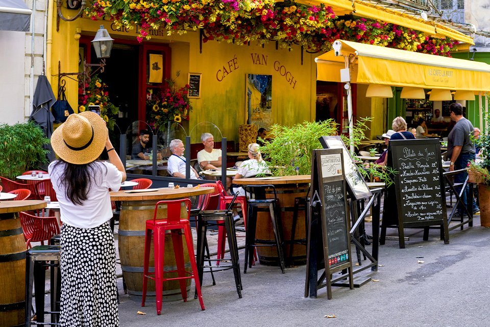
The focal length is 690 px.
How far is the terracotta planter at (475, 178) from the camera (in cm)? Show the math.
Opposite edges: (468, 178), (482, 178)
Physical size ≈ 22.2 cm
Size in pixels = 482 - 468 = 14 px
Depth = focal length × physical size / size in pixels = 690 × 22.2 / 14 = 1094.1 cm
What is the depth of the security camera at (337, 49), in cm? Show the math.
Opposite edges: (337, 40), (337, 56)
Physical size ≈ 22.8 cm
Size in pixels = 56 - 40 = 16 px
Depth = focal length × physical size / size in pixels = 690 × 22.8 / 16 = 983.2 cm
